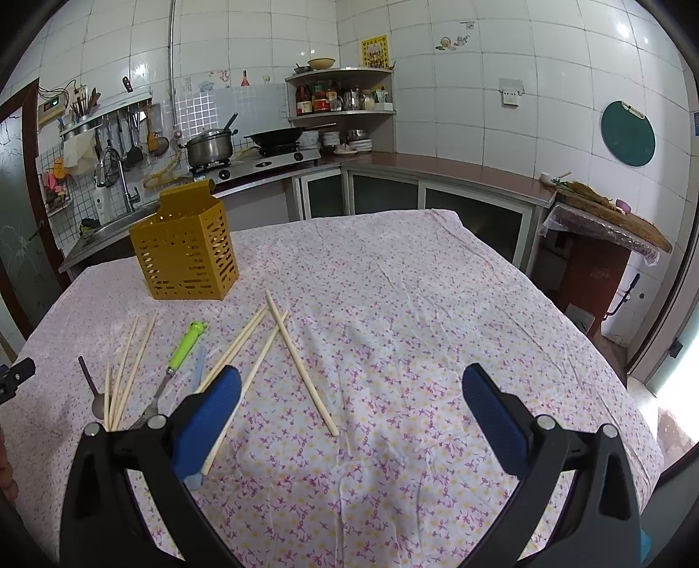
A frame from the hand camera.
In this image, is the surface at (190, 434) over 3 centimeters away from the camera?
yes

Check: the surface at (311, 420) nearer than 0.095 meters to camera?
no

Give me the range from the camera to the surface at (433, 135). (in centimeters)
150.2 centimeters.

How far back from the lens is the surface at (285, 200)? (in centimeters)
Approximately 136.1 centimeters.

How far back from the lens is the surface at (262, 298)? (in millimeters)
Around 364 millimeters.

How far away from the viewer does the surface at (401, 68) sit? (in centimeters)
137.2 centimeters.

